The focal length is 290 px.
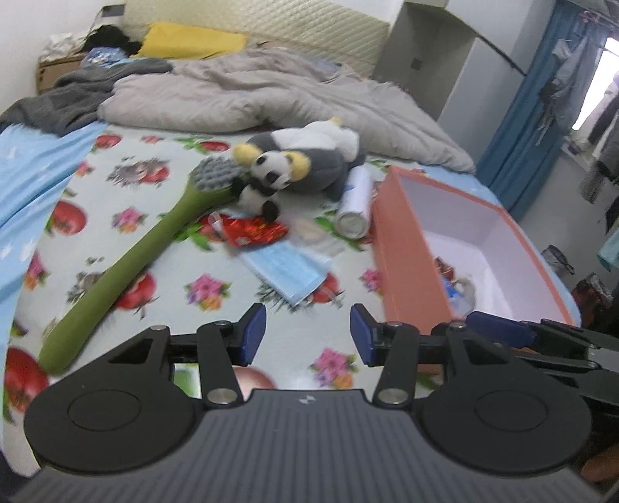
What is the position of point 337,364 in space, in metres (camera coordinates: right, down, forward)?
(0.034, 0.141, 0.315)

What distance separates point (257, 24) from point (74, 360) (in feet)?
6.411

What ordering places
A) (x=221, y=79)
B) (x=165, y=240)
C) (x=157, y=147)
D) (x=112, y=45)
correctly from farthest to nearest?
1. (x=112, y=45)
2. (x=221, y=79)
3. (x=157, y=147)
4. (x=165, y=240)

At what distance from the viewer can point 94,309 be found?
24.5cm

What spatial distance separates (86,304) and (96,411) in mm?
275

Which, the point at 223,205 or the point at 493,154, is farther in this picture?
the point at 493,154

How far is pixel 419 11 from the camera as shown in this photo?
1523 mm

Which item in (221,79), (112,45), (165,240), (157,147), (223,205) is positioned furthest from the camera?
(112,45)

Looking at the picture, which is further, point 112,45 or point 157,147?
point 112,45

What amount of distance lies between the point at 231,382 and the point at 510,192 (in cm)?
262.9

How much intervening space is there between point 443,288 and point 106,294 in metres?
0.369

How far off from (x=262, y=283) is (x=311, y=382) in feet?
0.479

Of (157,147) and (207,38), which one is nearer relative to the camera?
(157,147)

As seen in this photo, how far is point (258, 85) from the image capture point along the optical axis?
0.713 m

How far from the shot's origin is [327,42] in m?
1.627

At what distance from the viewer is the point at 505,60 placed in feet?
4.922

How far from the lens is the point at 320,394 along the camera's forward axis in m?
0.061

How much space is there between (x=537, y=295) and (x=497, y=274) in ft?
0.427

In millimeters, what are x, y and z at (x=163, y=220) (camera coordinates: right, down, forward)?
(-203, -32, 370)

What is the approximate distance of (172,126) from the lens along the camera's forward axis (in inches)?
23.23

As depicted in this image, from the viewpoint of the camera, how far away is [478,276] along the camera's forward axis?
52.7 cm

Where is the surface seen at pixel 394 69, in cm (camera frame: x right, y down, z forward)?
(67.0, -136.0, 190.3)

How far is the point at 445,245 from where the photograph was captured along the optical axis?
576 millimetres
